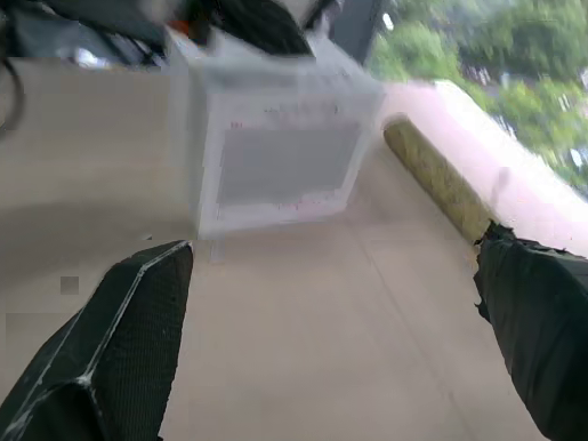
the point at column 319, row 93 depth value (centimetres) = 35.6
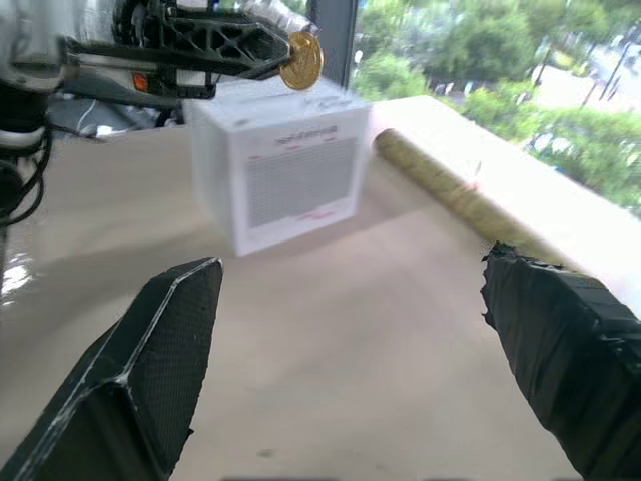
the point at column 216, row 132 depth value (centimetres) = 34.9
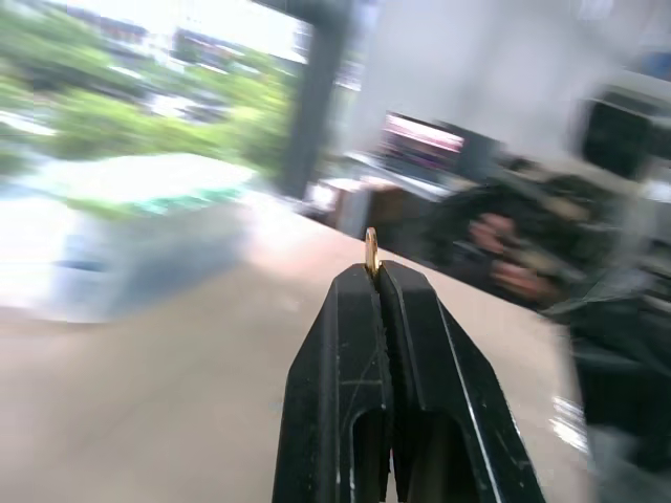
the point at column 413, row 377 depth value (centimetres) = 6.1
